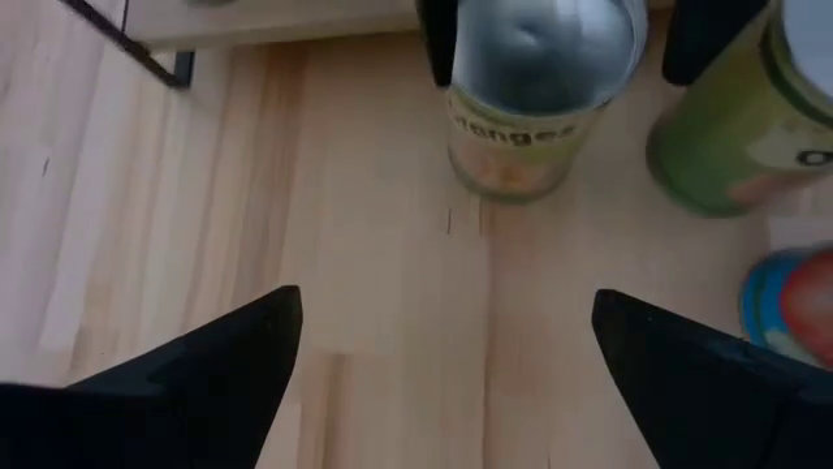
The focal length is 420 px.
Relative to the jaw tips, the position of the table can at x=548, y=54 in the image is higher.
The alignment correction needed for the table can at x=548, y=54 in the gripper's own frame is 1.2 inches right and 2.6 inches up.
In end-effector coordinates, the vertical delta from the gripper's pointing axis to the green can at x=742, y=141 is 1.4 inches up.
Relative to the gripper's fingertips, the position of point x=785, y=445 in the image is lower.
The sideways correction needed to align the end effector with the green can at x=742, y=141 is 4.3 inches right.
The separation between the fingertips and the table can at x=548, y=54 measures 3.3 inches.
